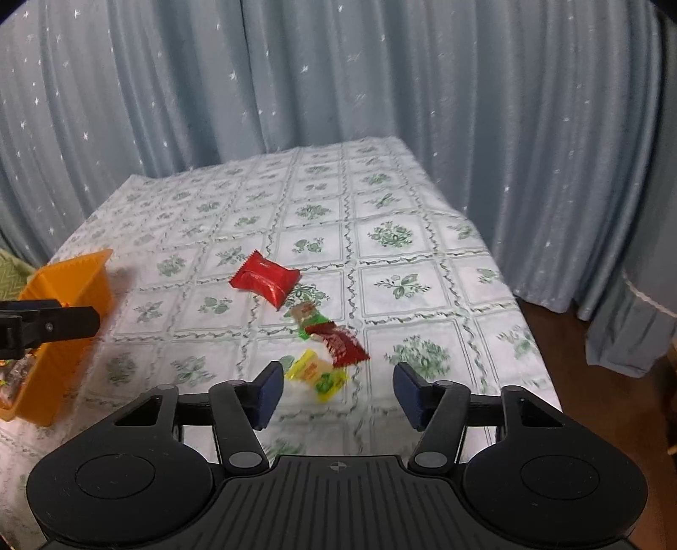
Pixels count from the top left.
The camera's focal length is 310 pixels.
- Quick one: depth of the surface at (192, 170)?
- Roughly 75.8 cm
- Give me the depth of the surface at (555, 350).
- Roughly 105.1 cm
- Tell me the distance from the camera to the surface at (328, 410).
- Roughly 22.9 cm
- how far away is the surface at (278, 336) from the camera in this shot
- Roughly 29.3 cm
- Which would the camera see as farther away: the surface at (210, 332) or the surface at (480, 371)?
- The surface at (210, 332)
